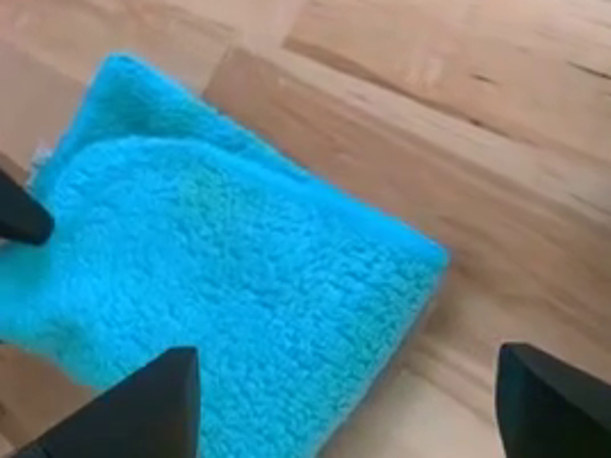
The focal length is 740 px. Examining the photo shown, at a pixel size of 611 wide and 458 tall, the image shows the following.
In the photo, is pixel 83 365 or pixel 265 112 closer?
pixel 83 365

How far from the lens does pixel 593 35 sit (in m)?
0.210

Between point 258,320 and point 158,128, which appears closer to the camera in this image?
point 258,320

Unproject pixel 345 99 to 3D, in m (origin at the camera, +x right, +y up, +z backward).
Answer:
(0.013, 0.042, -0.244)

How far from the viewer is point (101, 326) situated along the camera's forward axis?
8.39 inches

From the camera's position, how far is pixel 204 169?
0.734 feet

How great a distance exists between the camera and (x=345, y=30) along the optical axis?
0.825 feet

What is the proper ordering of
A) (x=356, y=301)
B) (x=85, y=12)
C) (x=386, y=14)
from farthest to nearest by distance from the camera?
(x=85, y=12)
(x=386, y=14)
(x=356, y=301)

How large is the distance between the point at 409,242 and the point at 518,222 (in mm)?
34

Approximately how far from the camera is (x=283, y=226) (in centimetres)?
20.7

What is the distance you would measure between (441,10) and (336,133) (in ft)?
0.165

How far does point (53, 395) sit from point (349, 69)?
15.9 centimetres

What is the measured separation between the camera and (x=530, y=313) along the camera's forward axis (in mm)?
198

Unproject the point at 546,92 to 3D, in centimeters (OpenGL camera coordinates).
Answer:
(6.8, 3.9, -21.3)

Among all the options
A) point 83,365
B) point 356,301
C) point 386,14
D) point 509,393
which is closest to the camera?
point 509,393

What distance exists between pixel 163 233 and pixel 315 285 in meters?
0.052

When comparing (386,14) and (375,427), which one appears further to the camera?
(386,14)

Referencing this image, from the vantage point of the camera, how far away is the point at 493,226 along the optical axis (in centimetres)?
20.9

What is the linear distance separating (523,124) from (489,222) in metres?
0.030

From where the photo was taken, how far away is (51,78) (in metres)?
0.319

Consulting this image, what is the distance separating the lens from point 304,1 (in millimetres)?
263

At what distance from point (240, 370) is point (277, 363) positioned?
11 millimetres

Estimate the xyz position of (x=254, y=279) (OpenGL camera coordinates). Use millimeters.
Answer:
(-14, -14, -206)
